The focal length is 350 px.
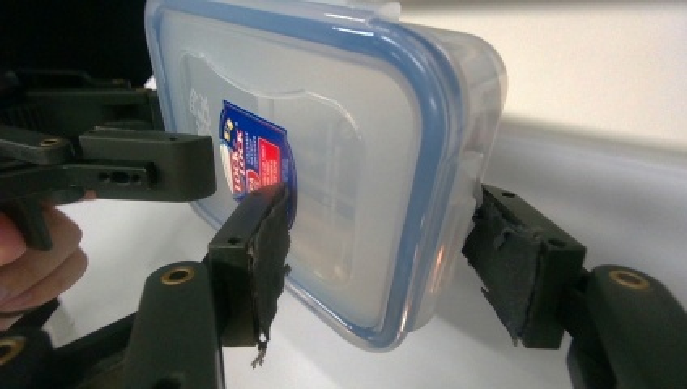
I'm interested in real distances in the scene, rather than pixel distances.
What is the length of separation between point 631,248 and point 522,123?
7.5cm

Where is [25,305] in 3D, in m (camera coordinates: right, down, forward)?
(-0.153, 0.054, 0.168)

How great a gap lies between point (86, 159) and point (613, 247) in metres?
0.20

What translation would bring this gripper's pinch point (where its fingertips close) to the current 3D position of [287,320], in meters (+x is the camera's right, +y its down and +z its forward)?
(-0.039, 0.063, 0.081)

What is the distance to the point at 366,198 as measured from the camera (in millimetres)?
81

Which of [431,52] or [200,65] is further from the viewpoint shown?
[200,65]

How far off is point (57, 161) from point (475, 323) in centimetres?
16.6

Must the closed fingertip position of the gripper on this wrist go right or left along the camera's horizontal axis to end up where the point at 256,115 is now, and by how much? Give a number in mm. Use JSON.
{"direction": "left", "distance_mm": 33}

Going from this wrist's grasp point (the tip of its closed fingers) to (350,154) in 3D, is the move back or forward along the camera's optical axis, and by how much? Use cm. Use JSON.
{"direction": "back", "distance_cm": 3.1}

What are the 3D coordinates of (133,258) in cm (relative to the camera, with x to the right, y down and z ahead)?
(-17.2, 5.3, 28.8)

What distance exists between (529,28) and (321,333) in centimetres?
19.7

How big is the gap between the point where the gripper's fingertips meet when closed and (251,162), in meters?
0.04

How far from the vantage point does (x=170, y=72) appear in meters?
0.14

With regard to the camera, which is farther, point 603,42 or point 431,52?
point 603,42

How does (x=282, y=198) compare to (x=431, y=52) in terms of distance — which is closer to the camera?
(x=431, y=52)

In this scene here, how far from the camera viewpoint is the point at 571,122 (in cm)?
16.6

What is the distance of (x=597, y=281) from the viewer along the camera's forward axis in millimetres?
63

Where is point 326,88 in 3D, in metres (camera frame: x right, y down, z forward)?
(-0.004, -0.024, 0.080)

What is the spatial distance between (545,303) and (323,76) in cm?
6.7

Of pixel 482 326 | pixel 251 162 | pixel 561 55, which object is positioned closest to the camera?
pixel 251 162

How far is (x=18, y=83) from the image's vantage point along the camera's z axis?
152 millimetres

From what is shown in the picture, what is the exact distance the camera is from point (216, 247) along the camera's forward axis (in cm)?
6.6

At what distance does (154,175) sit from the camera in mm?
111

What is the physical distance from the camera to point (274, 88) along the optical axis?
0.09 m

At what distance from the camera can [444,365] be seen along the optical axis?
14.8 cm

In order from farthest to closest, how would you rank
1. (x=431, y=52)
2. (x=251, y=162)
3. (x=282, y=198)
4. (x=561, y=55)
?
(x=561, y=55) → (x=251, y=162) → (x=282, y=198) → (x=431, y=52)

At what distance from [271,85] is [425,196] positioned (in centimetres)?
5.1
